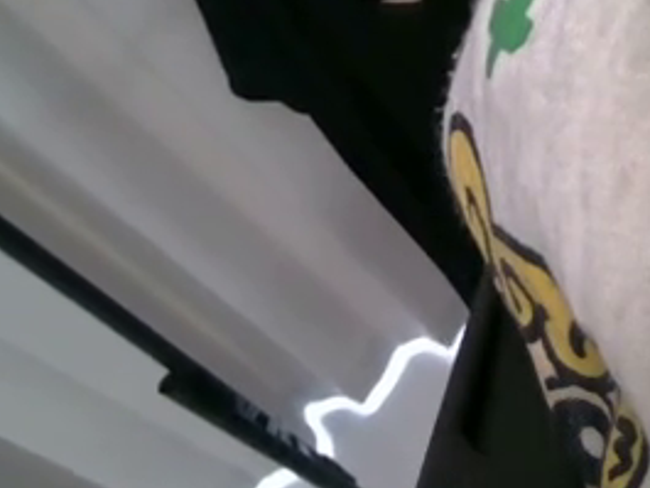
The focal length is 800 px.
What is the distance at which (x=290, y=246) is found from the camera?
145.4 centimetres

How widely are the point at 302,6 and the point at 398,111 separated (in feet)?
0.427

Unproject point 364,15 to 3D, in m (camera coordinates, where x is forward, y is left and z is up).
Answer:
(0.651, -0.034, 0.184)

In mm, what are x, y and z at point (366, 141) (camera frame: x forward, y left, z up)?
(801, -44, 102)

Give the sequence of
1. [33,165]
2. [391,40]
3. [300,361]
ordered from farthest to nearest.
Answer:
[300,361] → [33,165] → [391,40]

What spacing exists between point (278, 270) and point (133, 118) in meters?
0.404

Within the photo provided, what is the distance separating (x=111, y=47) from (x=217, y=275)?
450 mm

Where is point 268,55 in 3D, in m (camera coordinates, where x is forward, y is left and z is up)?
(0.766, 0.048, 0.175)

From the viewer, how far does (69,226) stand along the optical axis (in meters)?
1.254

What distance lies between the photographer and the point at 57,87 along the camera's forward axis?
1130 mm

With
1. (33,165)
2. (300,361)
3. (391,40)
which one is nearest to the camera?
(391,40)

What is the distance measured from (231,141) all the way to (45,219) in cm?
28.0

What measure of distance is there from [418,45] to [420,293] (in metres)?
1.002

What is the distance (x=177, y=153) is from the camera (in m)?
1.255

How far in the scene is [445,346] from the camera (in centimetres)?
156.6

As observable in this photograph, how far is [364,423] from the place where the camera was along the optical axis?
159.5 centimetres

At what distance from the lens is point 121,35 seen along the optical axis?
3.652ft

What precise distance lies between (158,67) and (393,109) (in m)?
0.516

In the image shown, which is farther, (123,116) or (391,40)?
(123,116)

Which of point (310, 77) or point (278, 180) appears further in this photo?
point (278, 180)

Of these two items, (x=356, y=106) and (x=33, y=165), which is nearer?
(x=356, y=106)

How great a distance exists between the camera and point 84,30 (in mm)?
1099

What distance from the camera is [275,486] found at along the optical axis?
162.0cm
